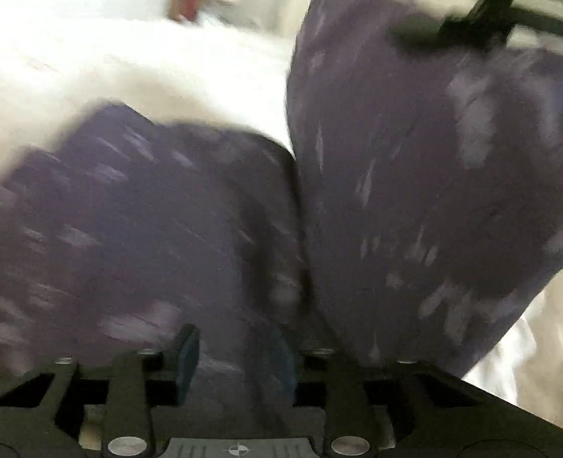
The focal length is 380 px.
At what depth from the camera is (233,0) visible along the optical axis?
1613 millimetres

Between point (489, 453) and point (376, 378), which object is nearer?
point (489, 453)

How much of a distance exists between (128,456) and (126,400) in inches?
0.78

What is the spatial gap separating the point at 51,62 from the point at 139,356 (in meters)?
0.555

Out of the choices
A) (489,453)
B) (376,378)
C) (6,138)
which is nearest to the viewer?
(489,453)

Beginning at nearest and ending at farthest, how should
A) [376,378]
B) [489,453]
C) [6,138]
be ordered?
[489,453]
[376,378]
[6,138]

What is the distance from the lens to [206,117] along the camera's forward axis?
0.485m

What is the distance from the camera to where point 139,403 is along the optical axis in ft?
0.231

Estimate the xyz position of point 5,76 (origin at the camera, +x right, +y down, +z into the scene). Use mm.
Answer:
(-354, -211, 369)

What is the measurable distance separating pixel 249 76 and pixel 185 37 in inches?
11.11

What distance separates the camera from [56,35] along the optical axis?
1.833 ft

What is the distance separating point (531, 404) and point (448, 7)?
1497 mm

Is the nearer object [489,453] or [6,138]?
[489,453]

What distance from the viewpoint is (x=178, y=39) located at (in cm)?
84.2

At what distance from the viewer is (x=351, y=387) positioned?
0.084 meters

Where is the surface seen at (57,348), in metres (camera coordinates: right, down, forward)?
(-0.104, 0.055, 0.147)

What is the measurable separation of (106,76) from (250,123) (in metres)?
0.225

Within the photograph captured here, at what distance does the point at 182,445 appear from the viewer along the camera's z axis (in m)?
0.059

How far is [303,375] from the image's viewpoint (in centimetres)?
9.4

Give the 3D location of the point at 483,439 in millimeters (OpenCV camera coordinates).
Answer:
(41, 40, 58)

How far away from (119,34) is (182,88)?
1.086 ft

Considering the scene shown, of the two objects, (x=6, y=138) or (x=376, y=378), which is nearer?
(x=376, y=378)

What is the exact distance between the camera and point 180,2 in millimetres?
1544
